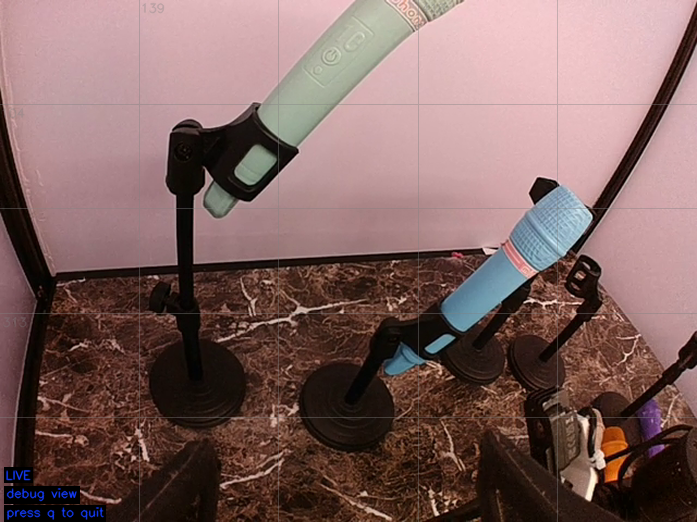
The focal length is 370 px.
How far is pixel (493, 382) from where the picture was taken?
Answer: 49.3 centimeters.
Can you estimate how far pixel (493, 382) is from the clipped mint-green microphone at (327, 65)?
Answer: 48.1 centimeters.
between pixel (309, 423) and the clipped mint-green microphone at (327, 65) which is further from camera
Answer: Pixel (309, 423).
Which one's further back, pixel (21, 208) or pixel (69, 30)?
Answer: Pixel (21, 208).
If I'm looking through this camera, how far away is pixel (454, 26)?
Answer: 40.5 centimeters.
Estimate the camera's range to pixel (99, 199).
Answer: 41.7 centimeters.
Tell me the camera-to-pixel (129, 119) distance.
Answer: 36.3 centimeters.
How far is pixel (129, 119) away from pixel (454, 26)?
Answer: 42.0 centimeters.
